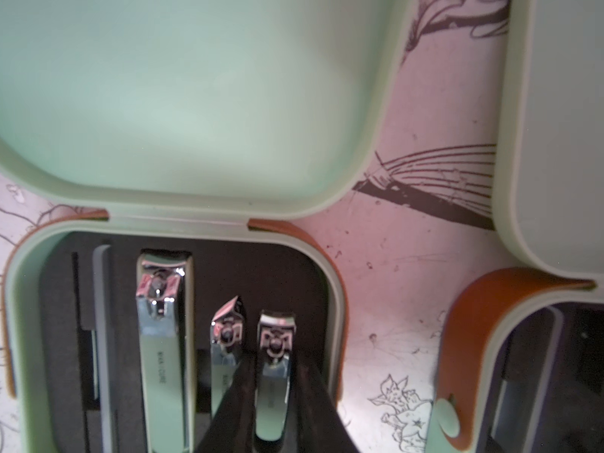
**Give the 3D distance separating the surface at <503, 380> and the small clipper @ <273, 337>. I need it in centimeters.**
8.7 centimeters

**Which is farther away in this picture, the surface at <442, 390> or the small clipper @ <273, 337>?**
the surface at <442, 390>

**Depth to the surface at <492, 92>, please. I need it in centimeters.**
9.8 centimeters

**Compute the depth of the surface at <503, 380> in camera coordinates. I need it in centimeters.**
10.3 centimeters

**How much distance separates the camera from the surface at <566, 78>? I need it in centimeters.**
10.0 centimeters

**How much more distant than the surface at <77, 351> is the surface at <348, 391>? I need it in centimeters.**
3.2 centimeters

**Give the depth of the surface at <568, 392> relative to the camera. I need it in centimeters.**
11.1 centimeters

